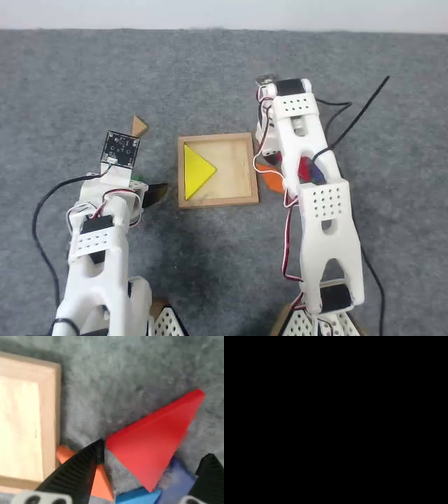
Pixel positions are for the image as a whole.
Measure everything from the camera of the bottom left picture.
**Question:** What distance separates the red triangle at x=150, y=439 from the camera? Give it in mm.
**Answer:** 107 mm.

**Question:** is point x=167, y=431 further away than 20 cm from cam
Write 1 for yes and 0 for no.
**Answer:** 0

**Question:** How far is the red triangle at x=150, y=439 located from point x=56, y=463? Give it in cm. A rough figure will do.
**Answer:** 7 cm.

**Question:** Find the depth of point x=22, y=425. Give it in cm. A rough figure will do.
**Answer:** 11 cm.

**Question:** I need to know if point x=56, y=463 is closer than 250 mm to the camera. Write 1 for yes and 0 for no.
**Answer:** 1

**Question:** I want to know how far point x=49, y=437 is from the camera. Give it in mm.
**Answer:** 106 mm.

